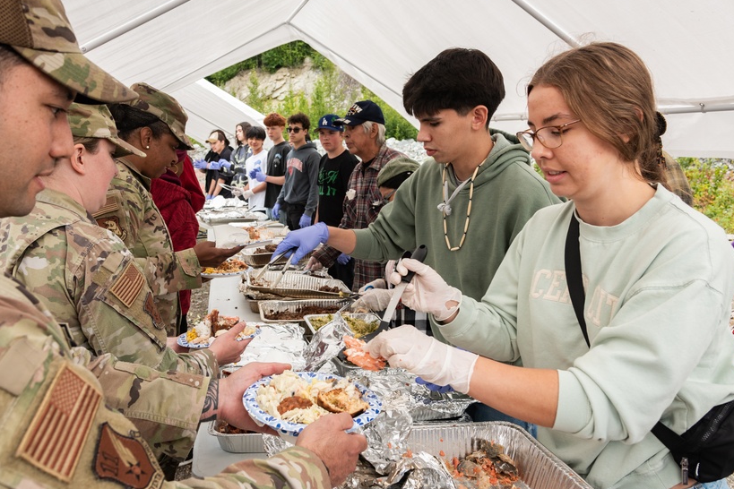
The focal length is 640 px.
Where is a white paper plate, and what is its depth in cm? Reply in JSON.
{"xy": [297, 426], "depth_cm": 108.9}
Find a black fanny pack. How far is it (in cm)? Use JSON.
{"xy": [703, 437], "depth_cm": 98.9}
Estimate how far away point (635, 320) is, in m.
0.933
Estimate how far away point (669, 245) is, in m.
0.961
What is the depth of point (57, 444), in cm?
61.0
